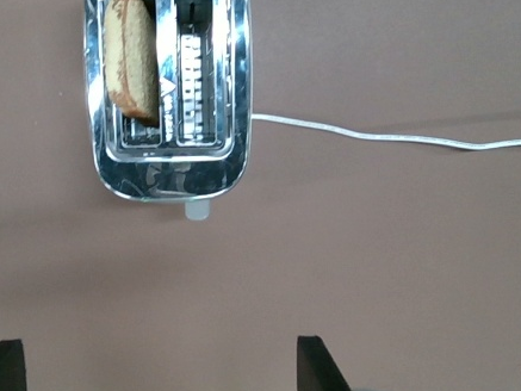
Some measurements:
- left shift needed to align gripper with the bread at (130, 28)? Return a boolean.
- True
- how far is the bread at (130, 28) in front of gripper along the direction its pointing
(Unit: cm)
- Approx. 24.3 cm
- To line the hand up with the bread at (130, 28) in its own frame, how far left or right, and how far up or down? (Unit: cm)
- 3.9 cm to the left, 15.9 cm up
